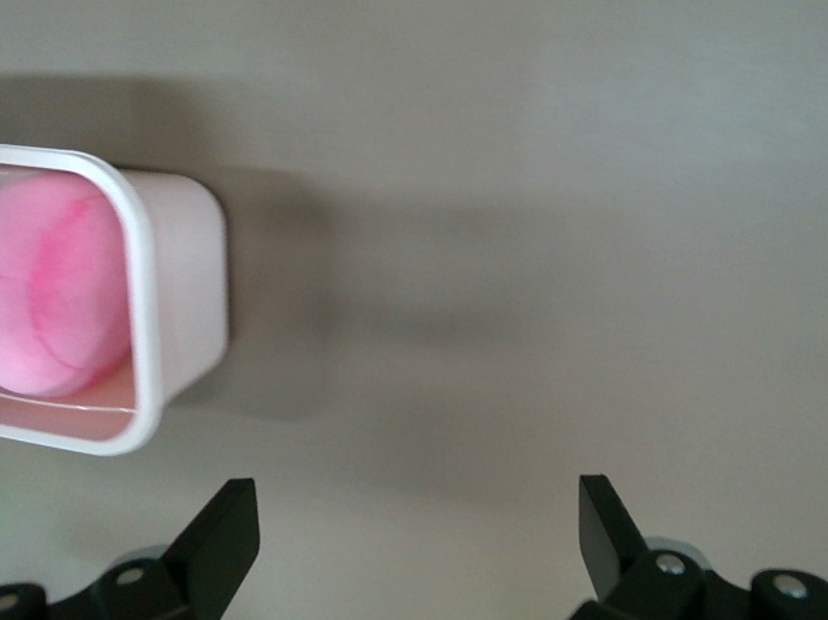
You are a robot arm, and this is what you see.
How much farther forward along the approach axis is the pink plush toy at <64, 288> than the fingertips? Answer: ~10in
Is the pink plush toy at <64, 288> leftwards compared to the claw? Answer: yes
